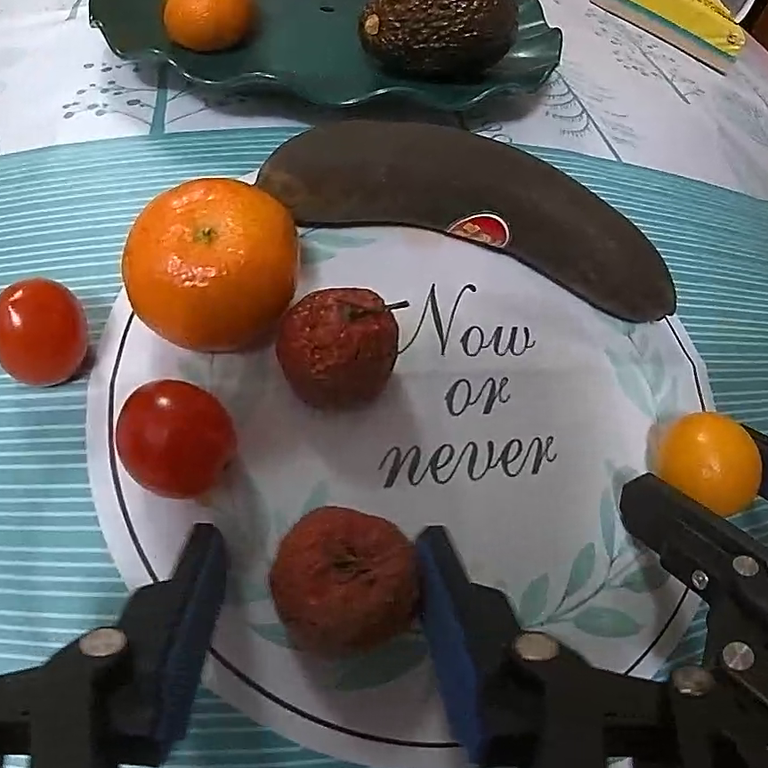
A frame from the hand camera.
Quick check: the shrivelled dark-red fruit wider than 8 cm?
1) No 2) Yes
1
